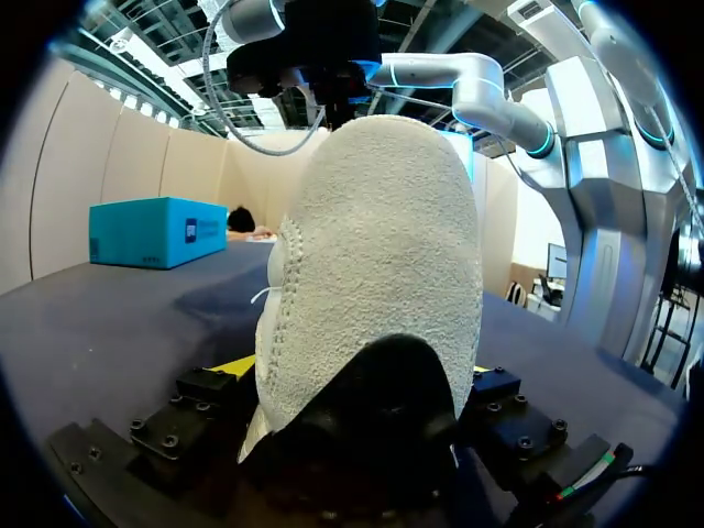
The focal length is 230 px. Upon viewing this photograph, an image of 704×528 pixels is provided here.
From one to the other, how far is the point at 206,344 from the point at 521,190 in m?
3.557

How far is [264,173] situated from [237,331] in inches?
99.51

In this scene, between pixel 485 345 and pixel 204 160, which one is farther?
pixel 204 160

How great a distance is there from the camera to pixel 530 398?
0.107 metres

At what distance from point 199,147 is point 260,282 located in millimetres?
2662

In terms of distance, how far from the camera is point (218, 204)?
239.3 centimetres

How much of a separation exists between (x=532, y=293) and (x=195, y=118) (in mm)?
6627

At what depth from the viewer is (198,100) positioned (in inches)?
120.49

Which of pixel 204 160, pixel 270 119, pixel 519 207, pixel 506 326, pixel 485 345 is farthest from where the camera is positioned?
pixel 270 119

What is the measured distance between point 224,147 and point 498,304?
3.095 m

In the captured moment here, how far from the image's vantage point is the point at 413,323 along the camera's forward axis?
0.054 m

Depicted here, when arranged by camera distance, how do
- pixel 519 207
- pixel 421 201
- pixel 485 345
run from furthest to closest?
1. pixel 519 207
2. pixel 485 345
3. pixel 421 201

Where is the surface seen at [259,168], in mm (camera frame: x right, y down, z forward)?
(-1016, -1127, 2288)

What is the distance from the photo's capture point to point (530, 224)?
7.469 feet

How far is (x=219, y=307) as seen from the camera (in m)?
0.231

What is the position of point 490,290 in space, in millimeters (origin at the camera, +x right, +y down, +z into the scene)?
(1732, 263, 2499)

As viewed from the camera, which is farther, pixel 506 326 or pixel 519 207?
pixel 519 207

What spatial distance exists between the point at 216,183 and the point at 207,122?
3120mm

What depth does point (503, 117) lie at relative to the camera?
1.113ft

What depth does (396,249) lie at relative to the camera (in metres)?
0.056

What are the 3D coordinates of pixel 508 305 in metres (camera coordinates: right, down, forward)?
(0.278, 0.062, 0.335)

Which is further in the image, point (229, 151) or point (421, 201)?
point (229, 151)

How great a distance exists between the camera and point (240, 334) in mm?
182
